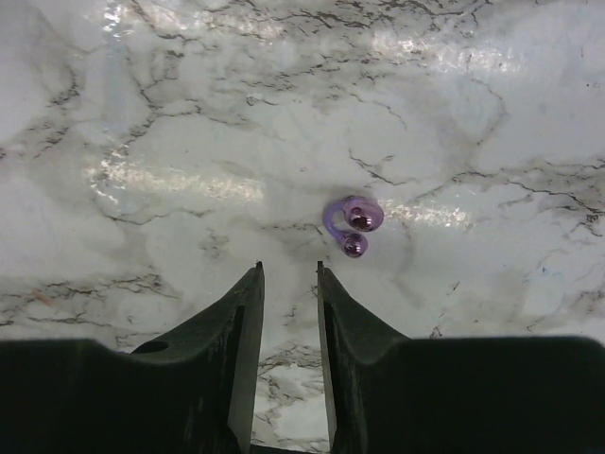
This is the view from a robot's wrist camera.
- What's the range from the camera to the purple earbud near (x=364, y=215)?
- Around 17.8 cm.
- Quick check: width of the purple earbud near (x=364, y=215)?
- Close to 2.2 cm.
